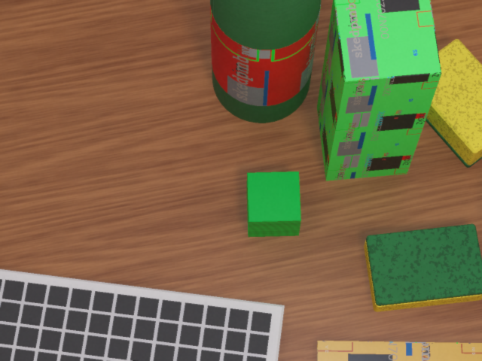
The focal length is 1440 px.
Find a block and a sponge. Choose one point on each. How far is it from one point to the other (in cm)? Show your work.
Block: at (273, 204), depth ~ 120.6 cm
Sponge: at (424, 267), depth ~ 120.6 cm
Difference in the image plane ~ 13.6 cm
Depth difference = 120.6 - 120.6 = 0.0 cm
Straight-line distance = sqrt(difference in the image plane**2 + depth difference**2) = sqrt(13.6**2 + 0.0**2) = 13.6 cm
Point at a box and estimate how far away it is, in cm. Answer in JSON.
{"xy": [376, 86], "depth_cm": 106.6}
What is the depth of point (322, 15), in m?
1.313
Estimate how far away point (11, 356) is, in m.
1.191
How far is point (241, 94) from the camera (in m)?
1.225
